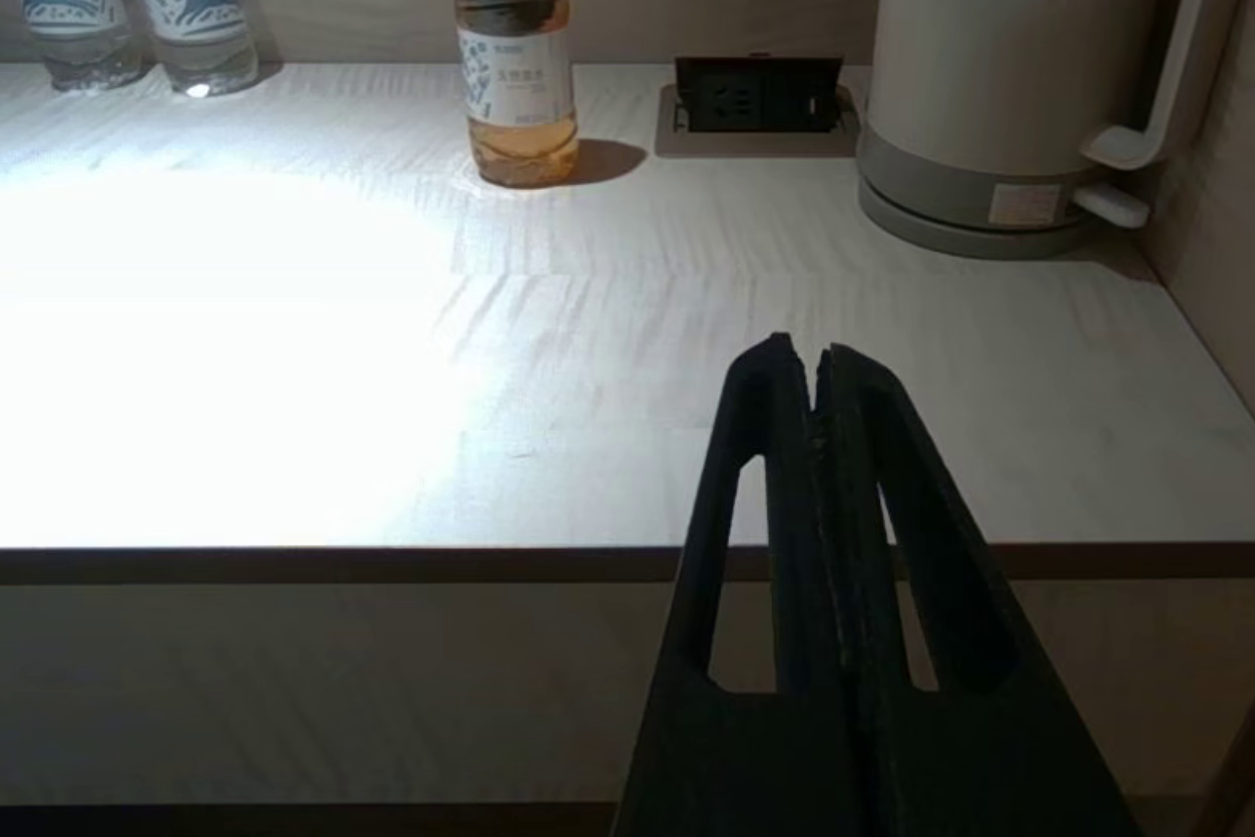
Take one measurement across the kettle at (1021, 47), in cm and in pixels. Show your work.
Physical size ≈ 16.9 cm
Edge pixels: (879, 14), (1208, 91)
Apparent size = √((1208 - 879)² + (91 - 14)²) = 338 px
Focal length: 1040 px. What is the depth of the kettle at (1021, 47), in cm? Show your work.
Depth = focal length · physical size / apparent size = 1040 · 16.9 / 338 = 52.0 cm
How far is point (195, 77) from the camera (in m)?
0.729
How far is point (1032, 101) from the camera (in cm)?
50.5
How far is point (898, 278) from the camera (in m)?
0.541
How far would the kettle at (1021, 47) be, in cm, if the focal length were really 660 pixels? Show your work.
Depth = focal length · physical size / apparent size = 660 · 16.9 / 338 = 33.0 cm
